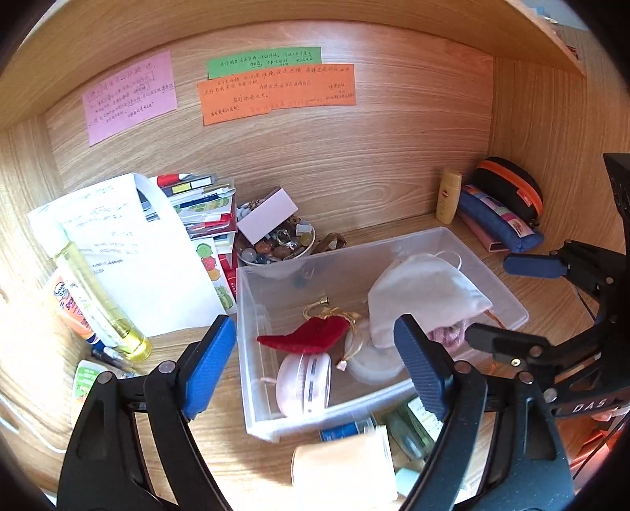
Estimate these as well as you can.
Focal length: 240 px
1. Please report the distance between the lens and the point at (x=452, y=400).
[a] 6 centimeters
[b] 18 centimeters
[c] 13 centimeters
[d] 9 centimeters
[a] 6 centimeters
2. Please report the distance between the lens and the point at (x=188, y=337).
[a] 26 centimeters
[b] 54 centimeters
[c] 6 centimeters
[d] 13 centimeters
[a] 26 centimeters
3. Please report the distance between the lens and the point at (x=312, y=97).
[a] 11 centimeters
[b] 27 centimeters
[c] 43 centimeters
[d] 17 centimeters
[b] 27 centimeters
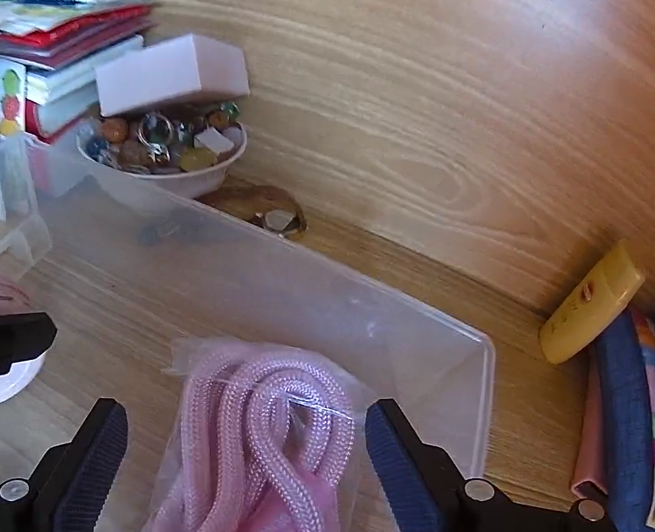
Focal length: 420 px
4. Please report the distance between the lens and the point at (x=36, y=389).
[a] 7 centimeters
[b] 16 centimeters
[b] 16 centimeters
5. Please report the distance between the lens and the point at (x=438, y=364).
[a] 38 centimeters
[b] 9 centimeters
[c] 18 centimeters
[c] 18 centimeters
6. Please report the distance between the lens and the point at (x=250, y=37).
[a] 13 centimeters
[b] 7 centimeters
[c] 25 centimeters
[d] 46 centimeters
[c] 25 centimeters
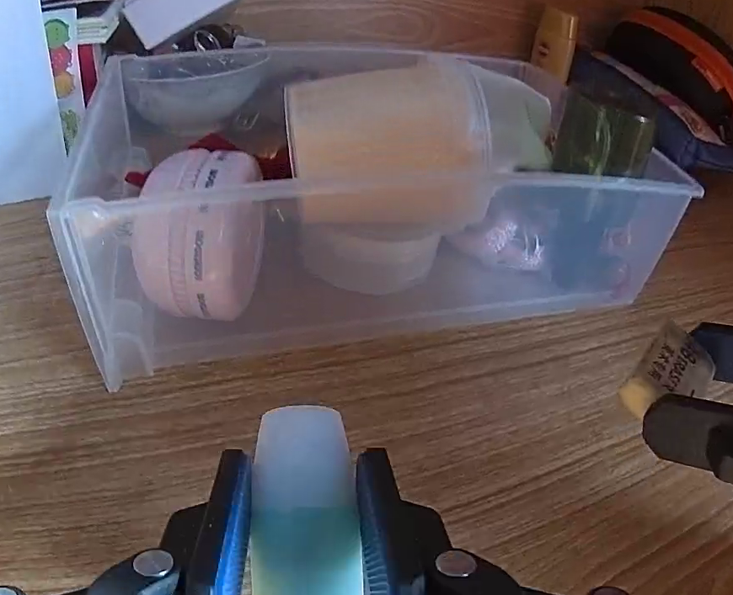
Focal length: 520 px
7. Please report the distance between the lens and the point at (x=37, y=173).
[a] 13 centimeters
[b] 25 centimeters
[b] 25 centimeters
8. Please report the distance between the lens and the point at (x=495, y=226).
[a] 103 centimeters
[b] 18 centimeters
[c] 32 centimeters
[d] 57 centimeters
[b] 18 centimeters
9. Please report the distance between the lens and the point at (x=157, y=590).
[a] 4 centimeters
[b] 1 centimeter
[c] 7 centimeters
[d] 2 centimeters
[c] 7 centimeters
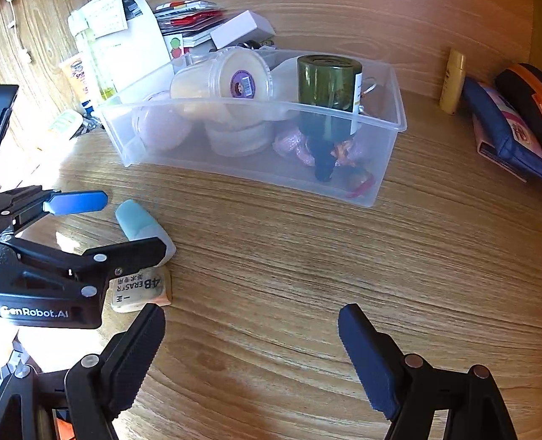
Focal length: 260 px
10. Please report the distance between the lens and the point at (x=459, y=331).
[a] 12 centimeters
[b] 7 centimeters
[a] 12 centimeters
11. Please report the distance between the lens and the point at (x=120, y=137).
[a] 22 centimeters
[b] 14 centimeters
[c] 35 centimeters
[a] 22 centimeters
12. Please report the distance between the lens and the point at (x=375, y=374).
[a] 15 centimeters
[b] 69 centimeters
[c] 32 centimeters
[d] 7 centimeters
[d] 7 centimeters
